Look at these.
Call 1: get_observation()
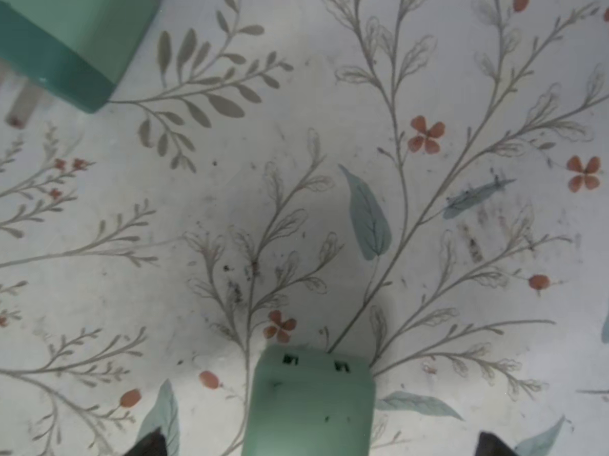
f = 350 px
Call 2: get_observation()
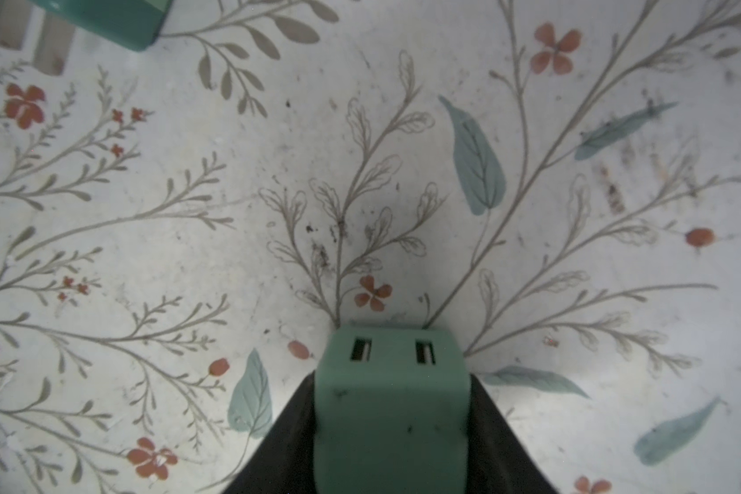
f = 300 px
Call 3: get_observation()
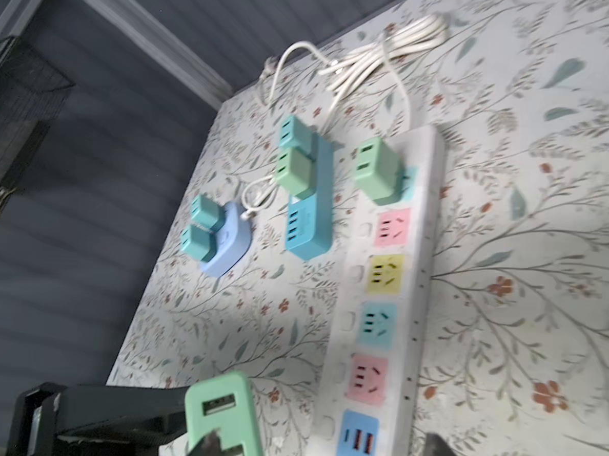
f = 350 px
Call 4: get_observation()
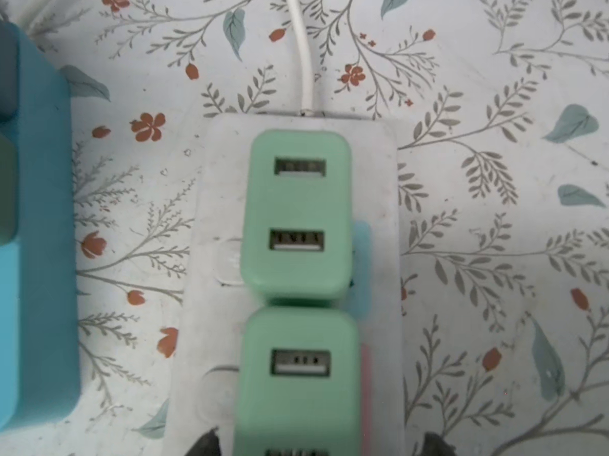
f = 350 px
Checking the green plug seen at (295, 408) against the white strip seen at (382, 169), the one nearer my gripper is the green plug.
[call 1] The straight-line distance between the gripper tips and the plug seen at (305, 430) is 1.6 cm.
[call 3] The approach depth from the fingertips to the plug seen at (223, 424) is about 2.9 cm.
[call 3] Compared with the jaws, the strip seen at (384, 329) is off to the right.
